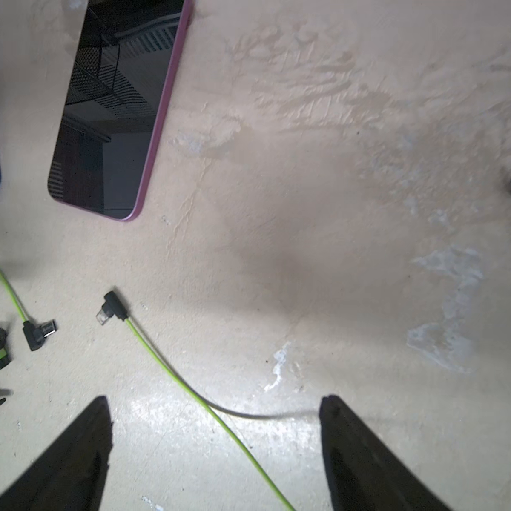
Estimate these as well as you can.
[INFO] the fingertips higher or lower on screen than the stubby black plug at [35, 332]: Lower
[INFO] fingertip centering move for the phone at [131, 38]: Left: 5.9 centimeters, up: 12.2 centimeters
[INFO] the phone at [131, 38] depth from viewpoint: 19.3 centimeters
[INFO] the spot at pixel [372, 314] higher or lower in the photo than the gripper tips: Higher
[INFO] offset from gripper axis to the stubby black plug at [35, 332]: Left: 12.9 centimeters, down: 5.0 centimeters
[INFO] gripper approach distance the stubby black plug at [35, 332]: 9.4 centimeters
